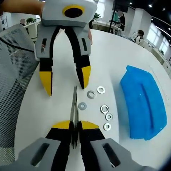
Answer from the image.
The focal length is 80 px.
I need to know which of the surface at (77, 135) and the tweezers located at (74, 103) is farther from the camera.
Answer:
The tweezers located at (74, 103).
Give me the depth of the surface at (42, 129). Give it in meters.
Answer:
I'd say 0.099 m.
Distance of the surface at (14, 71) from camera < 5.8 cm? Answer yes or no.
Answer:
no
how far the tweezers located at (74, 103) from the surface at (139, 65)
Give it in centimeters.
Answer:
Looks like 35.1 cm.
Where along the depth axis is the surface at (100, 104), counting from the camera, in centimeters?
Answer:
Its depth is about 15.0 cm.
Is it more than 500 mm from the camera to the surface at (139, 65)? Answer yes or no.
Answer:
no
